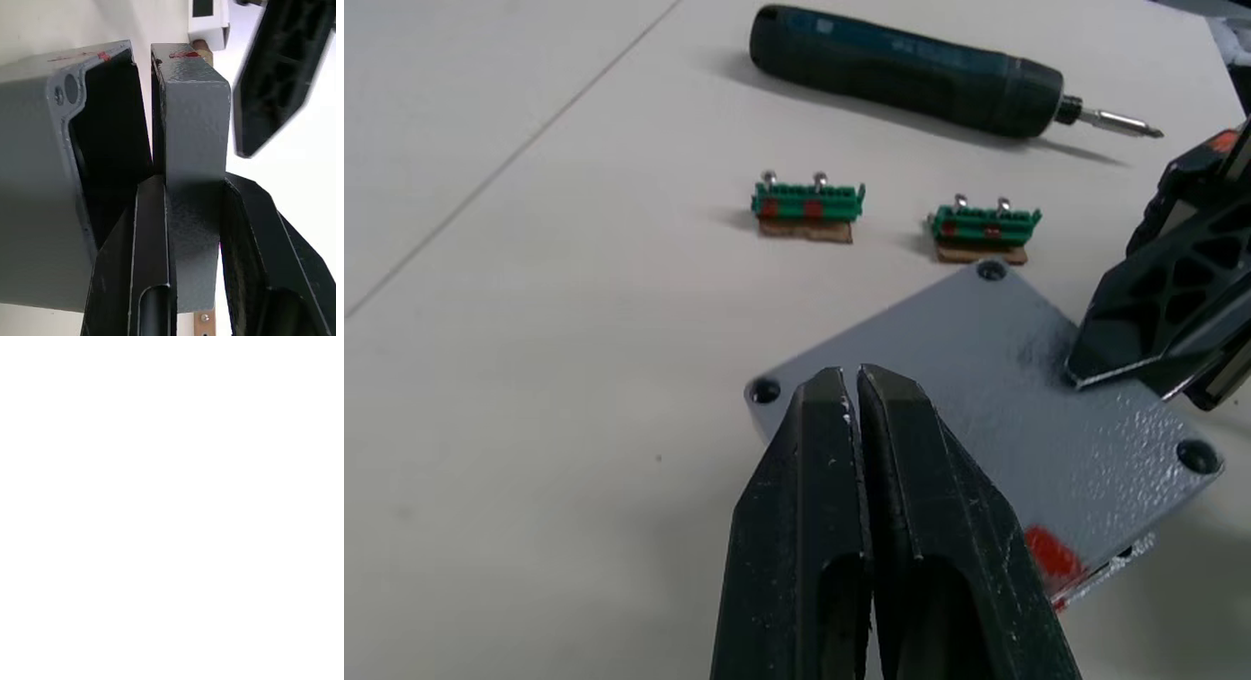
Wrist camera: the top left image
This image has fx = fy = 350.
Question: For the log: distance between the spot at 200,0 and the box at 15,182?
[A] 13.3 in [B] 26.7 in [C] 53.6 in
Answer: [B] 26.7 in

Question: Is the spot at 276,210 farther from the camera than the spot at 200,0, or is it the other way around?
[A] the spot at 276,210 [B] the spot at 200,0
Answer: [B] the spot at 200,0

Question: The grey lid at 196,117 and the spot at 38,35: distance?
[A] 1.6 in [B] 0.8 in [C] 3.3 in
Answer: [C] 3.3 in

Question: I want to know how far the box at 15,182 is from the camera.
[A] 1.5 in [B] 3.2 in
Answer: [B] 3.2 in

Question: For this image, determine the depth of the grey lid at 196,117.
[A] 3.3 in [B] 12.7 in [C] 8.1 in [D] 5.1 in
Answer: [A] 3.3 in

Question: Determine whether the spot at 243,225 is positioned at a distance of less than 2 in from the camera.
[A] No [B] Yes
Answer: [A] No

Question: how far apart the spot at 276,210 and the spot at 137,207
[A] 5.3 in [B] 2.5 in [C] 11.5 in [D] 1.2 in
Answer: [D] 1.2 in

